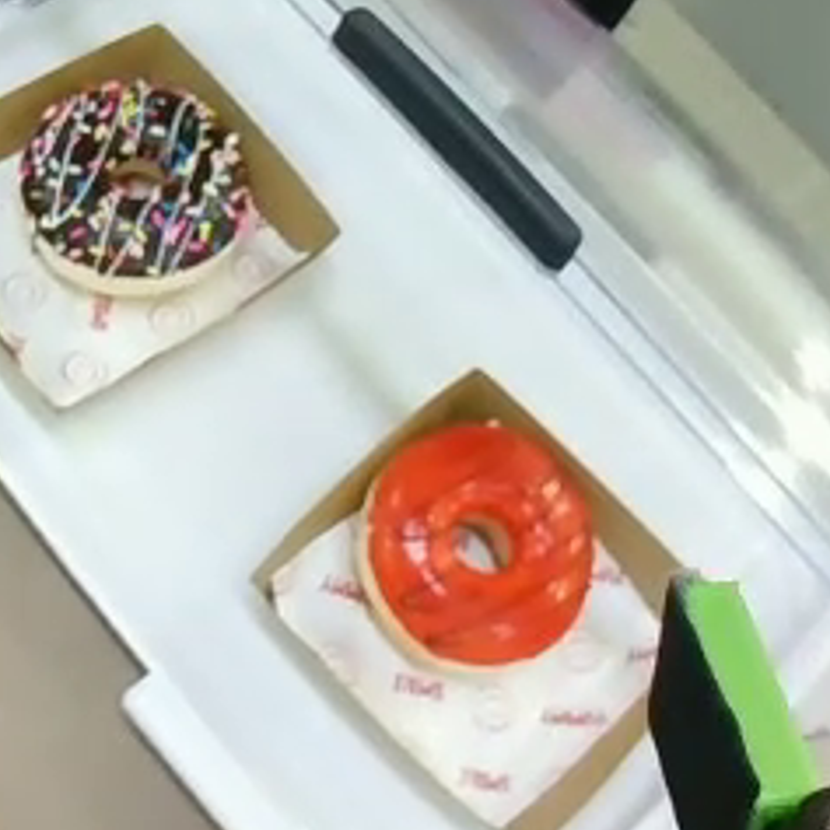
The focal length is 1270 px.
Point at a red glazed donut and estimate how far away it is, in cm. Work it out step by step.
Location: (460, 492)
Edge pixels: (478, 425), (478, 670)
Span in the image = 670 - 425 = 245 px
Real span ≈ 9.4 cm
Depth = focal length · real span / span in the image = 1270 · 9.4 / 245 = 48.7 cm
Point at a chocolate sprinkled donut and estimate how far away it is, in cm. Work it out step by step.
Location: (131, 169)
Edge pixels: (22, 187), (246, 187)
Span in the image = 246 - 22 = 224 px
Real span ≈ 9.0 cm
Depth = focal length · real span / span in the image = 1270 · 9.0 / 224 = 51.0 cm
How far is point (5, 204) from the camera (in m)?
0.521
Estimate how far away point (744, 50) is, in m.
2.021
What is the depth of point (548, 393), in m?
0.529
